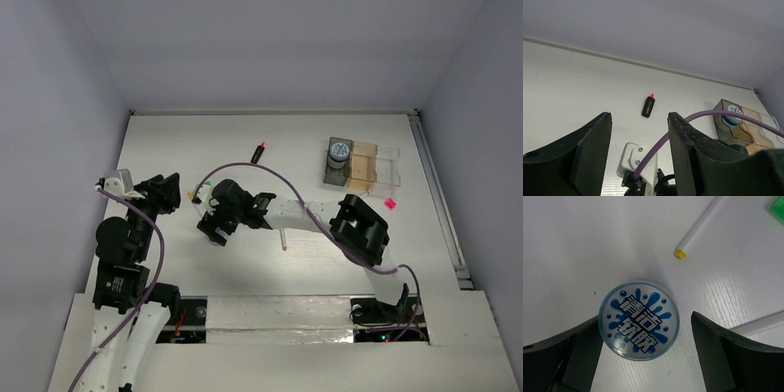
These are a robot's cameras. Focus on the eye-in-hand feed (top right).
- Depth reading at the short black highlighter at (648, 105)? Give it in cm.
- The camera is separated from the short black highlighter at (648, 105) by 61.8 centimeters.
- Depth reading at the spot at pixel (581, 105)? Give it in cm.
- The camera is separated from the spot at pixel (581, 105) by 53.5 centimeters.
- Depth reading at the spot at pixel (758, 172)? Give it in cm.
- The camera is separated from the spot at pixel (758, 172) by 3.7 centimeters.
- Depth reading at the spot at pixel (666, 1)? Give it in cm.
- The camera is separated from the spot at pixel (666, 1) by 63.5 centimeters.
- Depth reading at the spot at pixel (783, 68)? Give it in cm.
- The camera is separated from the spot at pixel (783, 68) by 95.0 centimeters.
- Depth reading at the spot at pixel (707, 104)? Give it in cm.
- The camera is separated from the spot at pixel (707, 104) by 77.1 centimeters.
- From the camera's point of view, is the spot at pixel (663, 89) or the spot at pixel (544, 52) farther away?
- Of the spot at pixel (544, 52) and the spot at pixel (663, 89), the one sitting further away is the spot at pixel (663, 89).
- Estimate the real-world distance between the short black highlighter at (648, 105) and the spot at pixel (783, 68). Give it in cm.
- The distance separating the short black highlighter at (648, 105) and the spot at pixel (783, 68) is roughly 71.4 centimeters.
